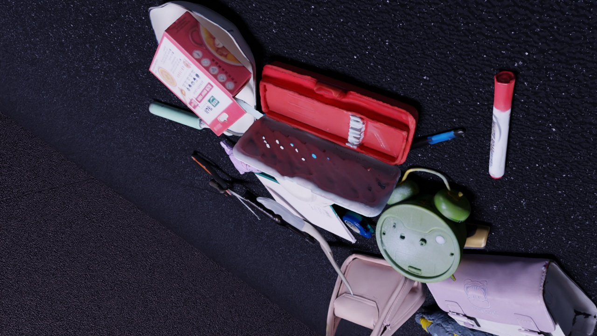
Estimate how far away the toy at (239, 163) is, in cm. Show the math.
Edge pixels: (221, 141), (259, 172)
Real size across the view ≈ 9.4 cm
Size in the image = sqrt((259 - 221)^2 + (172 - 141)^2) = 49 px
Focal length ≈ 430 px
Distance = focal length * real size / size in the image = 430 * 9.4 / 49 = 82.5 cm
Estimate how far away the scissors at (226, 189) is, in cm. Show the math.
Edge pixels: (193, 152), (257, 219)
Real size across the view ≈ 22.1 cm
Size in the image = sqrt((257 - 193)^2 + (219 - 152)^2) = 93 px
Distance = focal length * real size / size in the image = 430 * 22.1 / 93 = 102.2 cm
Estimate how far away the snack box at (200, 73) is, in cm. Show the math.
Edge pixels: (162, 33), (246, 113)
Real size across the view ≈ 14.4 cm
Size in the image = sqrt((246 - 162)^2 + (113 - 33)^2) = 116 px
Distance = focal length * real size / size in the image = 430 * 14.4 / 116 = 53.4 cm
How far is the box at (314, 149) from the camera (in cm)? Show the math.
Edge pixels: (259, 89), (411, 145)
Real size across the view ≈ 18.9 cm
Size in the image = sqrt((411 - 259)^2 + (145 - 89)^2) = 162 px
Distance = focal length * real size / size in the image = 430 * 18.9 / 162 = 50.2 cm
